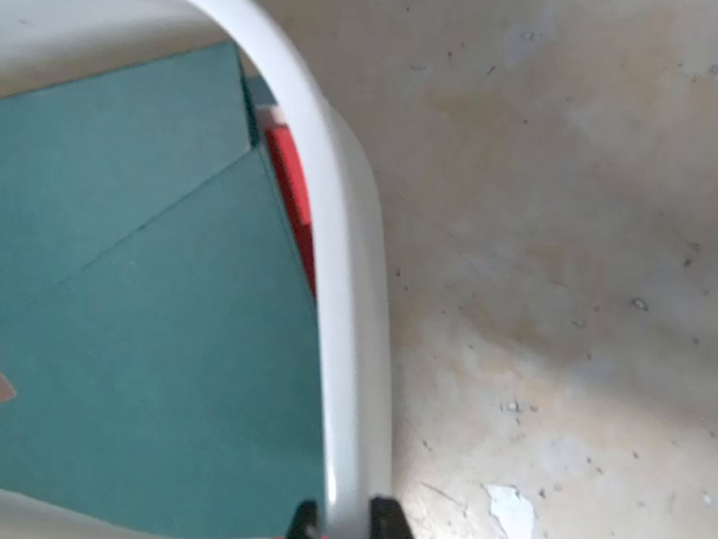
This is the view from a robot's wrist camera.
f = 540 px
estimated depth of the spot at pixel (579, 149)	14.1 centimetres
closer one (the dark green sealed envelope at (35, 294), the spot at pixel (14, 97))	The spot at pixel (14, 97)
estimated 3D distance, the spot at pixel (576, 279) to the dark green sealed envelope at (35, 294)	14.3 centimetres
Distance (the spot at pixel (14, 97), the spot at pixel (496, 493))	15.3 centimetres
